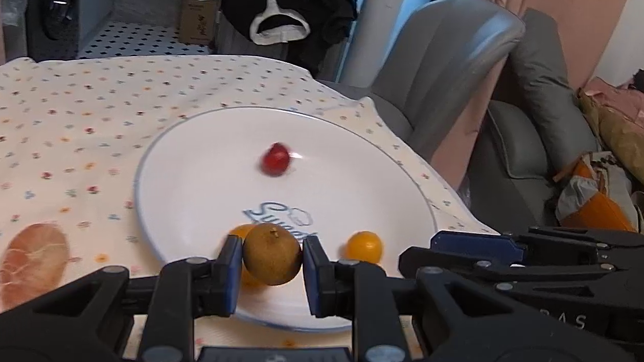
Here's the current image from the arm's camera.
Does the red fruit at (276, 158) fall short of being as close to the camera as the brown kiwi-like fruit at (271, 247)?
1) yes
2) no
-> 1
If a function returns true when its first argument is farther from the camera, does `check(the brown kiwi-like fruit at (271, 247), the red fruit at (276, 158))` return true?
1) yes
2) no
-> 2
